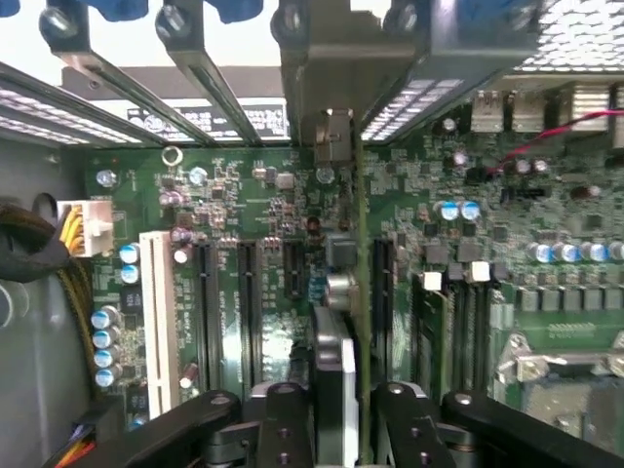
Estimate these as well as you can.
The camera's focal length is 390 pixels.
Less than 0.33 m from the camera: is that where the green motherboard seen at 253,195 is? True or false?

true

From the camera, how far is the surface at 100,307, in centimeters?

17.7

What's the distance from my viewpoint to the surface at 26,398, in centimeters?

14.5

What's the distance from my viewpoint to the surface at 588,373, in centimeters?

18.7

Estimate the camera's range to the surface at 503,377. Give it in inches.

7.3

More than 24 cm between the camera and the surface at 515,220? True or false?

false

